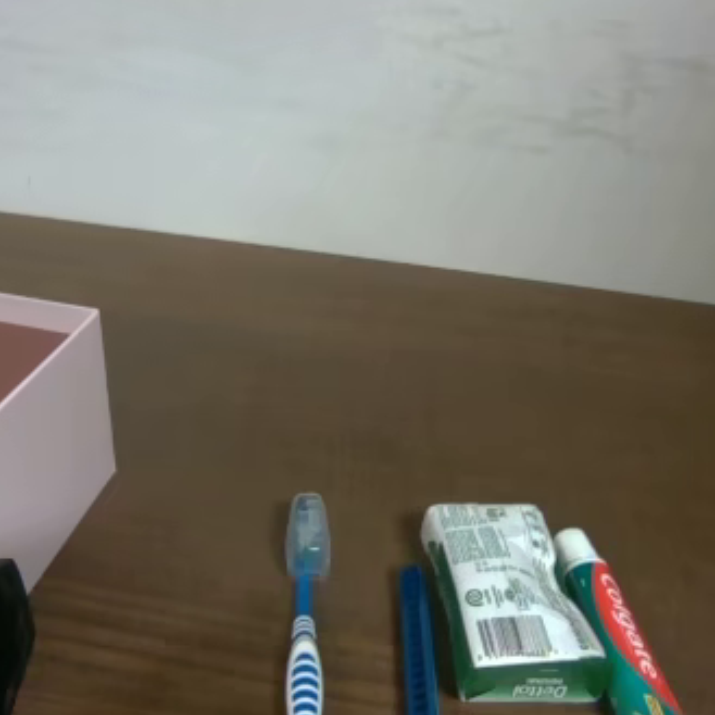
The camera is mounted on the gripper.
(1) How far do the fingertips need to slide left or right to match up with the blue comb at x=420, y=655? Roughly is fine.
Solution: right 2 cm
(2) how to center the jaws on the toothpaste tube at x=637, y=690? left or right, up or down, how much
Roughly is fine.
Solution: right 10 cm and down 15 cm
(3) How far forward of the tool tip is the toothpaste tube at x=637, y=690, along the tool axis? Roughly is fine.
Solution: 11 cm
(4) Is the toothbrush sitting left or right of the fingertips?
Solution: left
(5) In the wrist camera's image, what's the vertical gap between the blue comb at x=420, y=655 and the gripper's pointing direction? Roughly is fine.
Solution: down 15 cm
